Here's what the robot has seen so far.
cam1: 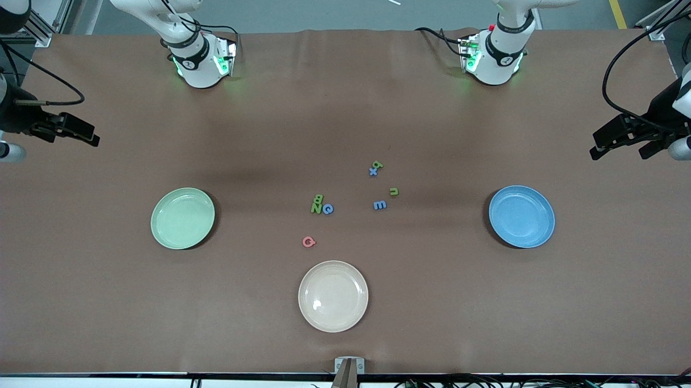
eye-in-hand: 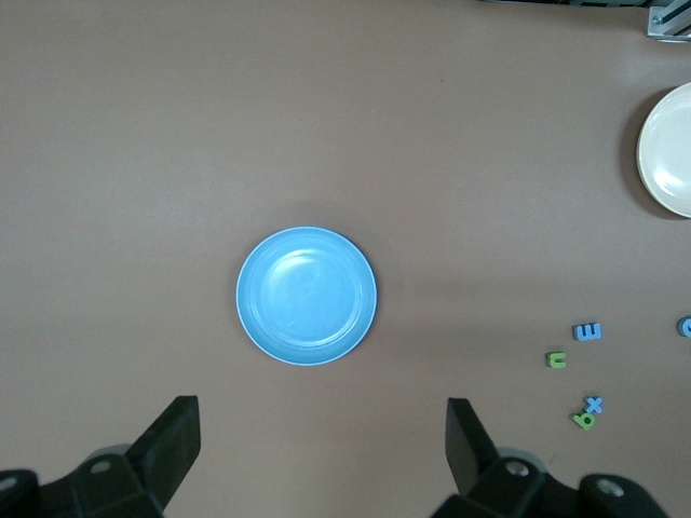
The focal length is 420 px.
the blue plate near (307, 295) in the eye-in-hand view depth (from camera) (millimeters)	615
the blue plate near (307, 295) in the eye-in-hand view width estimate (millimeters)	202
